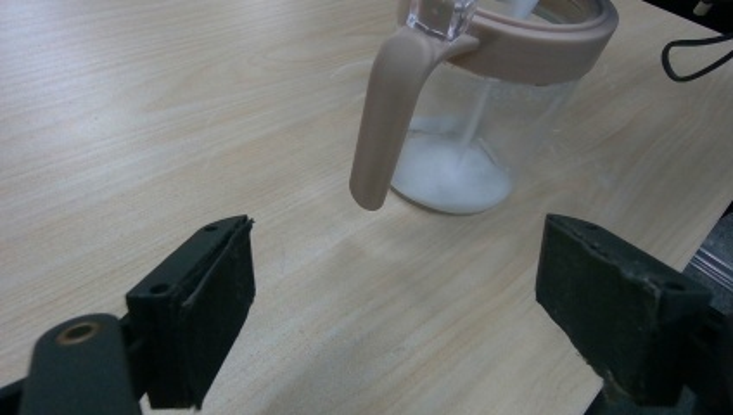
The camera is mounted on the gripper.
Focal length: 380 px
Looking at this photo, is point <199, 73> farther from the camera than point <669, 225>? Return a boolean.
true

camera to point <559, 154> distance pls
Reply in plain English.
The distance from the camera to point <559, 154> is 232 millimeters.

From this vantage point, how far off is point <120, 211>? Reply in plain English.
The z-distance from the camera to point <120, 211> is 167 millimeters.

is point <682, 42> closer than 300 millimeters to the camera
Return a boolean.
false

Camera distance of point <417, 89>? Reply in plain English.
By my estimate, point <417, 89> is 116 millimeters from the camera.

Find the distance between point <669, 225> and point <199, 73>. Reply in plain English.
As the crow flies, point <669, 225> to point <199, 73> is 292 millimeters.

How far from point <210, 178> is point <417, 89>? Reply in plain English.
The distance from point <417, 89> to point <210, 178> is 118 millimeters.

